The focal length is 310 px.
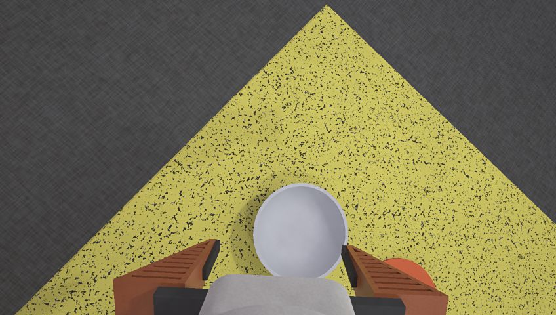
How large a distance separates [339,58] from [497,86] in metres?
1.26

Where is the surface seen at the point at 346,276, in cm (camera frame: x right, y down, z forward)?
(7.0, 12.1, 31.5)

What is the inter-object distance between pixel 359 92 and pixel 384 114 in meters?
0.04

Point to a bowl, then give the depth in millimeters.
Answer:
(300, 231), 308 millimeters

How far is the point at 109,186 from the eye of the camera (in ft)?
3.04

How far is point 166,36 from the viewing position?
102.8cm

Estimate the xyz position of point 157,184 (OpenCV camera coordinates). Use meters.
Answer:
(-0.114, 0.026, 0.291)

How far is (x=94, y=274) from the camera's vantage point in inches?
10.62

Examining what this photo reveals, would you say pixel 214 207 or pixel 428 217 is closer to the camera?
pixel 214 207

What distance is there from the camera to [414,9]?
125.1 cm

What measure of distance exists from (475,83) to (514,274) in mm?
1137

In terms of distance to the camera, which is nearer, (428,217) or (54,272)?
(428,217)

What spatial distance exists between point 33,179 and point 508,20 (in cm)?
188.7

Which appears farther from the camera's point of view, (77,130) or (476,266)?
(77,130)

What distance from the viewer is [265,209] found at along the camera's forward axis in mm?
290

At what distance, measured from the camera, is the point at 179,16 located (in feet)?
3.43

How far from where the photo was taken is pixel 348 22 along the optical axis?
46.42 inches

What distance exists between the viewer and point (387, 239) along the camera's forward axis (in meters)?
0.33
